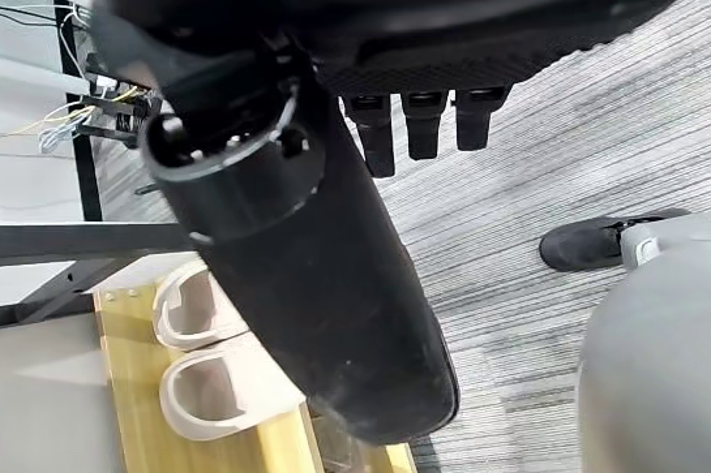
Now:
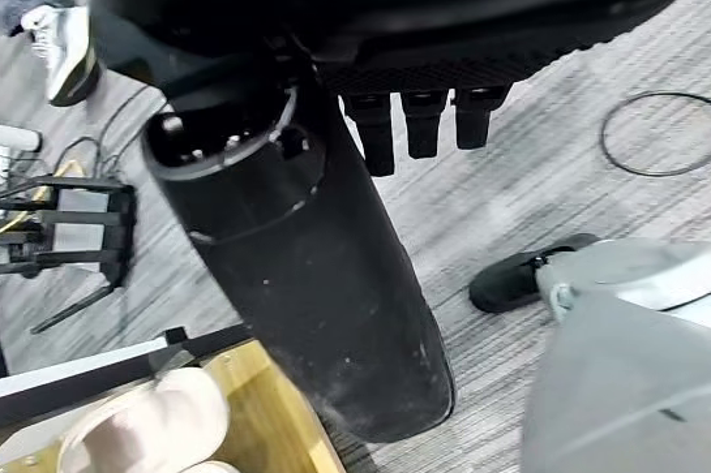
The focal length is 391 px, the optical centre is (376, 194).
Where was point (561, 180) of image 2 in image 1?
[673, 150]
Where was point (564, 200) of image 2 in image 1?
[669, 172]
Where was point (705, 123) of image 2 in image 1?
out of view
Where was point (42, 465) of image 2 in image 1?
[140, 299]
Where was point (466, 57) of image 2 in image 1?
on the gripper
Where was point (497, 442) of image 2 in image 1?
[531, 385]
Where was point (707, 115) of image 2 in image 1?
out of view
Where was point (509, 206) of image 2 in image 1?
[606, 167]
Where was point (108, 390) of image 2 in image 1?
hidden
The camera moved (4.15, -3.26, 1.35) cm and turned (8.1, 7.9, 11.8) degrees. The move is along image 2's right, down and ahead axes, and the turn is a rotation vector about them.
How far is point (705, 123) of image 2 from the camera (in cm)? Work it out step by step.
In image 1: out of view, so can't triangulate
Depth ≈ 52.1 cm
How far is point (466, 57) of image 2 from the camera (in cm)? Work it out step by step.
In image 1: it moves with the camera, so can't triangulate
Depth ≈ 6.3 cm
